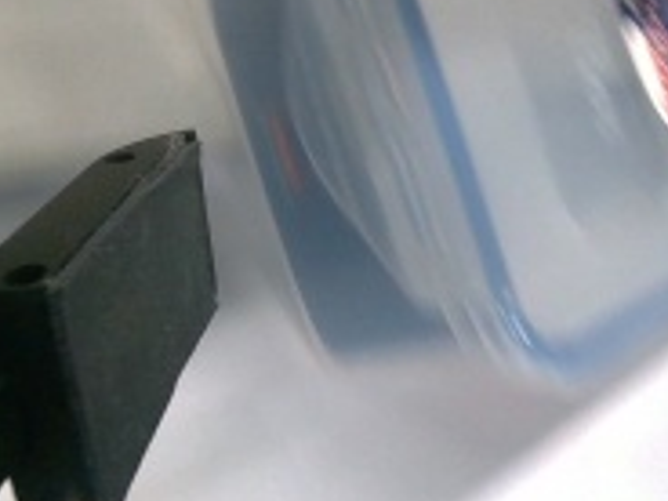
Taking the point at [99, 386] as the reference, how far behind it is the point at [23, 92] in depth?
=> 10.3 cm.
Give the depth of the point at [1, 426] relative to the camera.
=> 7.5 cm.
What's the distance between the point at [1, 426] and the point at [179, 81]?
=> 14.7 cm.
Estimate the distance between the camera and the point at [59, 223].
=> 8.4 cm.
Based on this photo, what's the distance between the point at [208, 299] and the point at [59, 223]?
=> 3.4 cm.
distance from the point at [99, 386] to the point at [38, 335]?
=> 0.9 cm.
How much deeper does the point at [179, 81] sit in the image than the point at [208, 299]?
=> 9.4 cm.
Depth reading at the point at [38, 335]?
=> 7.5 cm.
